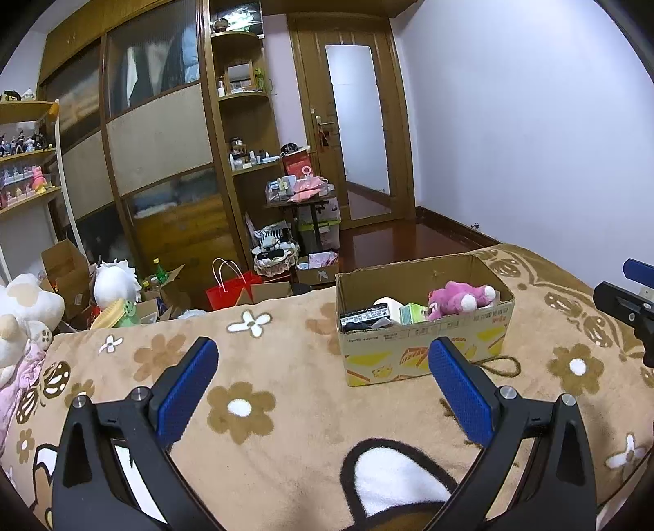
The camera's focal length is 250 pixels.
Of point column 245, row 343 and point column 380, row 196, which lies nearer to the camera? Answer in JSON.
Answer: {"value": "point column 245, row 343"}
Calculate the distance from point column 157, row 149 to point column 150, row 308. Measure in m. Answer in JSON.
Answer: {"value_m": 0.85}
In this picture, how far from the camera is point column 150, row 308 in m? Answer in JSON.
Answer: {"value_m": 0.86}
ok so point column 319, row 95 and point column 157, row 149, which one is further away from the camera in this shot
Answer in JSON.
Answer: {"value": "point column 319, row 95"}
Please compute the straight-line distance between point column 245, row 343 and point column 208, row 228. Measure in m. Answer in JSON.
Answer: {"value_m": 1.13}
Where along the depth axis is point column 208, row 228, counting from the camera in m? Answer in JSON.
Answer: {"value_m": 1.37}
